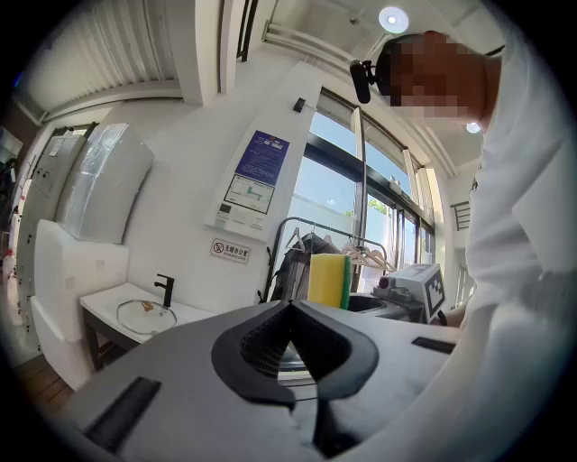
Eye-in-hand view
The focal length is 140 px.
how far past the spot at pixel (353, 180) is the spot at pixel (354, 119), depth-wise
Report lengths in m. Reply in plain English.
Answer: 0.37 m.
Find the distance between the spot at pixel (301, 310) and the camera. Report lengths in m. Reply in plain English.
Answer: Looks like 0.09 m.
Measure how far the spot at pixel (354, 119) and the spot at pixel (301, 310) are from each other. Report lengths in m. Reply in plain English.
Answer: It's about 3.38 m.
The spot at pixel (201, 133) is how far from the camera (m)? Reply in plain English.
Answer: Estimated at 0.88 m.
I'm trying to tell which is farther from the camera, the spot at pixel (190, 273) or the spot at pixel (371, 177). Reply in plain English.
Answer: It would be the spot at pixel (371, 177).
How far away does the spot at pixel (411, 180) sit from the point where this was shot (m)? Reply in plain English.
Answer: 2.47 m, roughly.
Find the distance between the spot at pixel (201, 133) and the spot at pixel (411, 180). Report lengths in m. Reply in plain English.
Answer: Roughly 4.00 m in a straight line.
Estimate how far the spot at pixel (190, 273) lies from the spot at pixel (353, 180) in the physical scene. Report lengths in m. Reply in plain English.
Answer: 2.13 m or so.
